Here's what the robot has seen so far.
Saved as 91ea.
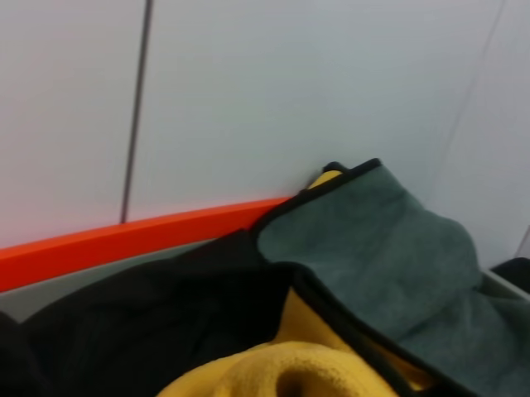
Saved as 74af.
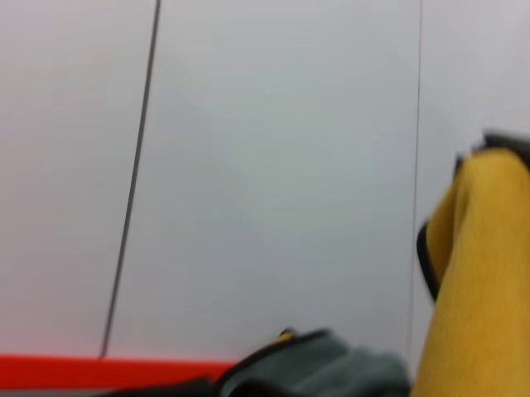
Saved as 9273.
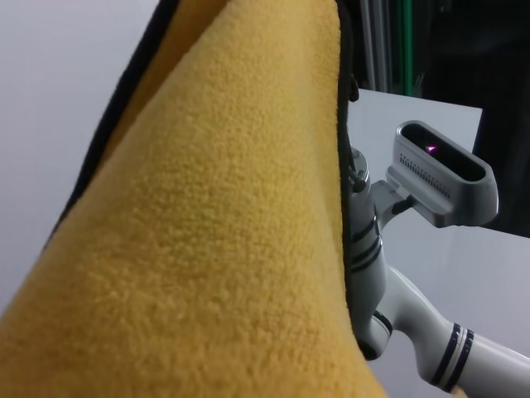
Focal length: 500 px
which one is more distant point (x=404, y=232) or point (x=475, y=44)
point (x=475, y=44)
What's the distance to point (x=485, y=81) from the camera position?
roughly 2292 millimeters
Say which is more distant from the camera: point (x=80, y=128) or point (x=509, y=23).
point (x=509, y=23)
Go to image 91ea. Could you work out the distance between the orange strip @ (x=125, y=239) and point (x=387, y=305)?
roughly 175 millimeters
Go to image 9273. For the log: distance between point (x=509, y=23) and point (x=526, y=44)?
roughly 135 millimeters
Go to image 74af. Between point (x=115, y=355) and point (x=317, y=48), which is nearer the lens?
point (x=115, y=355)
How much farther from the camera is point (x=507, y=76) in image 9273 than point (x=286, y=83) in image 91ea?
1901 millimeters
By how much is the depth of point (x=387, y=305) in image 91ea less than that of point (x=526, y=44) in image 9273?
1795 millimeters
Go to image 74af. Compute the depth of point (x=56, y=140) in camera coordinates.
roughly 410 millimeters
